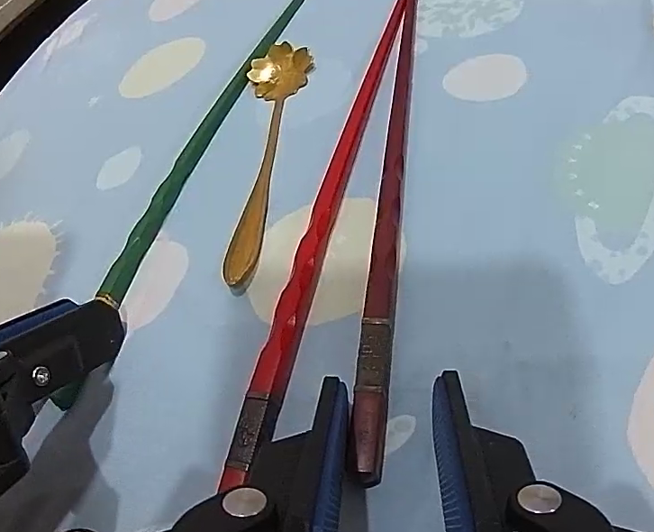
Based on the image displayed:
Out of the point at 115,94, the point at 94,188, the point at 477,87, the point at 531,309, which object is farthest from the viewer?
the point at 115,94

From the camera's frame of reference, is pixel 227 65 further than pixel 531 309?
Yes

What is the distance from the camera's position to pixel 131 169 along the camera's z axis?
0.738 feet

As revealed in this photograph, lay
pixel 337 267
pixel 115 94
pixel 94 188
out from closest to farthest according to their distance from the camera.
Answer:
pixel 337 267, pixel 94 188, pixel 115 94

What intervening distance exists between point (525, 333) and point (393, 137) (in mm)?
84

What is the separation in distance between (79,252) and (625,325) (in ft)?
0.618

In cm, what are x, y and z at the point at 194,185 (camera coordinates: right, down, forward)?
(-5.0, -3.0, 20.4)

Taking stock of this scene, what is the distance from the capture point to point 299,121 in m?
0.206

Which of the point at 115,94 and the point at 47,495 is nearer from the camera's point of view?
the point at 47,495

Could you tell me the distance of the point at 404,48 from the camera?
21.5 centimetres

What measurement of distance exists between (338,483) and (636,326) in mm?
79

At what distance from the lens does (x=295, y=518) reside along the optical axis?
7.8cm

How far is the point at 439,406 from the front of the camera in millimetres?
111

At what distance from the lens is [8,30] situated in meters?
0.430

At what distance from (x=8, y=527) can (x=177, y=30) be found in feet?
0.894

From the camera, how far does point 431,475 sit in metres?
0.115

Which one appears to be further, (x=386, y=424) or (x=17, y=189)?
(x=17, y=189)

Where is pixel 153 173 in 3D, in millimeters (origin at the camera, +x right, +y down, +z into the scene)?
(-71, -37, 218)

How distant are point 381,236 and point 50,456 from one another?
122mm

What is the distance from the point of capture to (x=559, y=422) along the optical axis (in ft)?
0.367

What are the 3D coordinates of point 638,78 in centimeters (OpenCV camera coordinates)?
(10.8, -6.6, 16.7)

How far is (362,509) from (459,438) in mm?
35

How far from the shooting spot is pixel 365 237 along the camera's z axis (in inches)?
6.37
